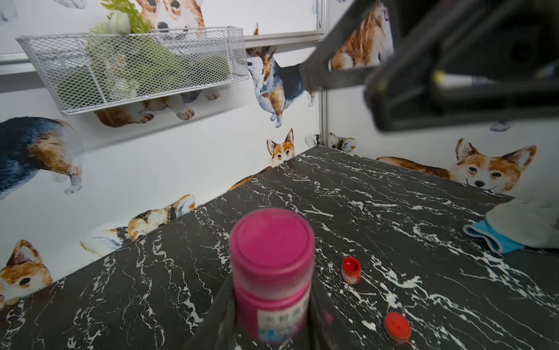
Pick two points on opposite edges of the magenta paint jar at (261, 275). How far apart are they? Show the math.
Actual span ≈ 2.8 cm
Edges: (232, 275), (311, 275)
Span in the image = 311 − 232 = 79 px
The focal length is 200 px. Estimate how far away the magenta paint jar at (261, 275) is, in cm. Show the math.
Depth = focal length × actual span ÷ span in the image = 200 × 2.8 ÷ 79 = 7.1 cm
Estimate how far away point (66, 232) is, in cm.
47.0
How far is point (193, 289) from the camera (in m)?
0.38
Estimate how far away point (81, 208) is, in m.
0.48
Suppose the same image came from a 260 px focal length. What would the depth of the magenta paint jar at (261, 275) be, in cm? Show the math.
Depth = focal length × actual span ÷ span in the image = 260 × 2.8 ÷ 79 = 9.2 cm
